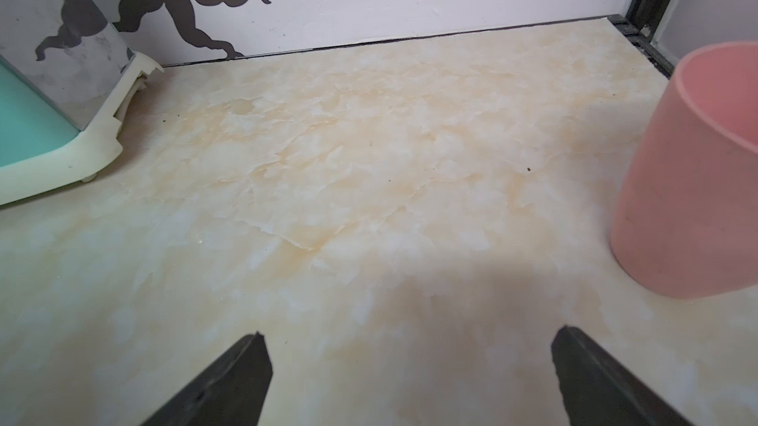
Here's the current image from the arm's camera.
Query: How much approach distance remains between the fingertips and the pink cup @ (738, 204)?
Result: 3.3 cm
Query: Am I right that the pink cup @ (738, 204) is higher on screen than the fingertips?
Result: yes
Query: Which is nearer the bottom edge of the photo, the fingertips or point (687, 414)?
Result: point (687, 414)
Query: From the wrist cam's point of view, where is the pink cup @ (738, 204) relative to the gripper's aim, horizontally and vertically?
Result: right 11.7 cm, up 3.0 cm
